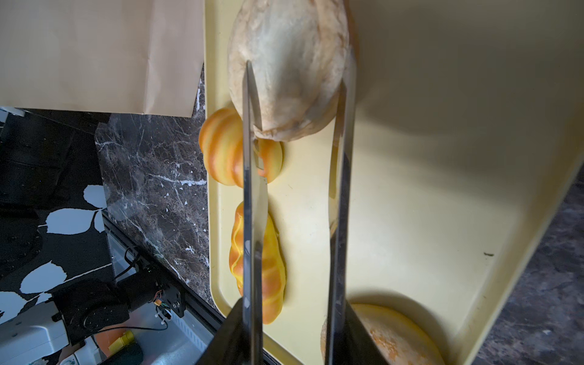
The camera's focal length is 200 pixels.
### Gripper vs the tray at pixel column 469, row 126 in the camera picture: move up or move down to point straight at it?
Up, as the camera sees it.

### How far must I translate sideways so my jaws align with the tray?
It's 4.2 inches right.

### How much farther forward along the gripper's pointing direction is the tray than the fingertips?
About 2.4 inches.

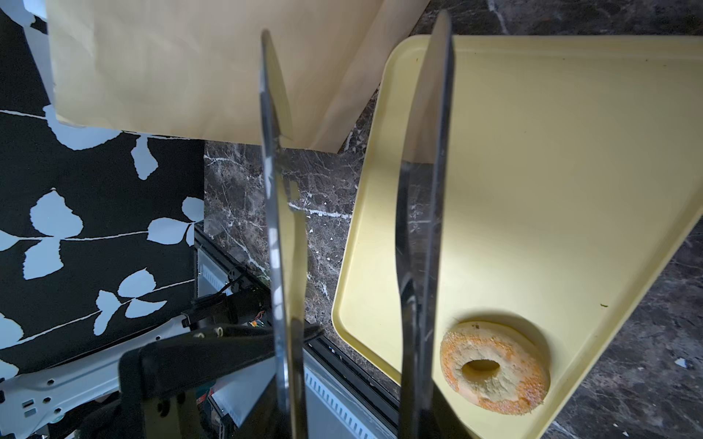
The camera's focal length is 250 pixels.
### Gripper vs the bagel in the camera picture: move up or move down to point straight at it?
Down, as the camera sees it.

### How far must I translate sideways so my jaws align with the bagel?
It's 5.8 inches right.

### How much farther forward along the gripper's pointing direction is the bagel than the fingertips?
About 4.0 inches.

